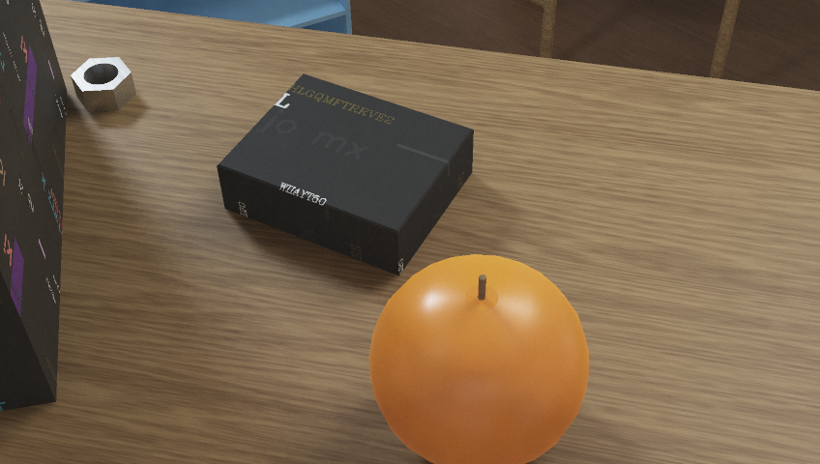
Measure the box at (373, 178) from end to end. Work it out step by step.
Actual span ≈ 9.4 cm
Opposite edges: (250, 131), (446, 206)
Span in the image = √((446 − 250)² + (206 − 131)²) = 210 px
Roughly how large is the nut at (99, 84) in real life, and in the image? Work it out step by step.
Actual span ≈ 2.8 cm
Opposite edges: (75, 91), (132, 77)
Span in the image = √((132 − 75)² + (91 − 77)²) = 59 px
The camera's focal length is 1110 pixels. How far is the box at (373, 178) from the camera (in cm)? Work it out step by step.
Distance from the camera = focal length × actual span ÷ span in the image = 1110 × 9.4 ÷ 210 = 49.7 cm
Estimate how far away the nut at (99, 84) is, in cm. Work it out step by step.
Distance from the camera = focal length × actual span ÷ span in the image = 1110 × 2.8 ÷ 59 = 52.7 cm
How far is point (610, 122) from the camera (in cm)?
53.5
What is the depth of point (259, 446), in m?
0.41
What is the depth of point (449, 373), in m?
0.36
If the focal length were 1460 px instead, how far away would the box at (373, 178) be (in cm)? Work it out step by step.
Distance from the camera = focal length × actual span ÷ span in the image = 1460 × 9.4 ÷ 210 = 65.4 cm
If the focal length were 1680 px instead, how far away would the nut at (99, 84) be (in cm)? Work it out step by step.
Distance from the camera = focal length × actual span ÷ span in the image = 1680 × 2.8 ÷ 59 = 79.7 cm
